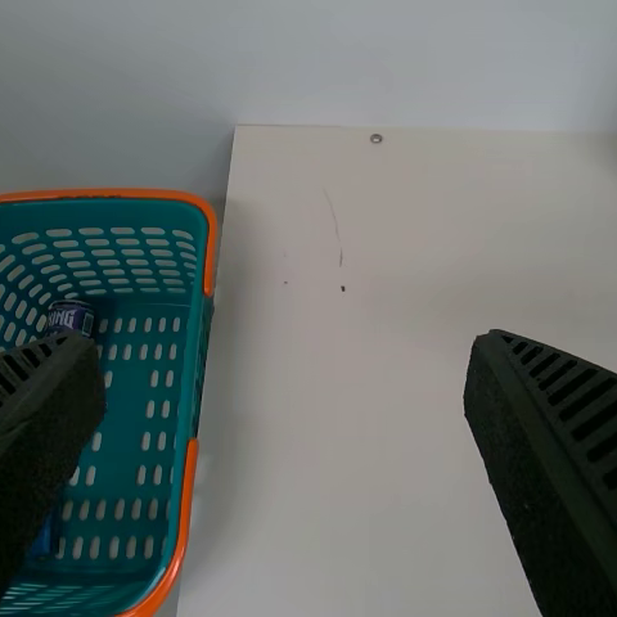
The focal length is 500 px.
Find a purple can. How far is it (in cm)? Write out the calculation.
Pixel: (67, 314)
Opposite edges: (48, 317), (93, 319)
Apparent span = √((93 − 48)² + (319 − 317)²) = 45 px
Real span ≈ 5.1 cm
Distance from the camera = focal length × real span / apparent span = 500 × 5.1 / 45 = 56.7 cm
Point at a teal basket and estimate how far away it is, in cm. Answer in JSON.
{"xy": [127, 251], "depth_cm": 57.3}
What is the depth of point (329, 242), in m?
0.530
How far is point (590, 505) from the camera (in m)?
0.069
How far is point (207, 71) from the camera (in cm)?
53.7
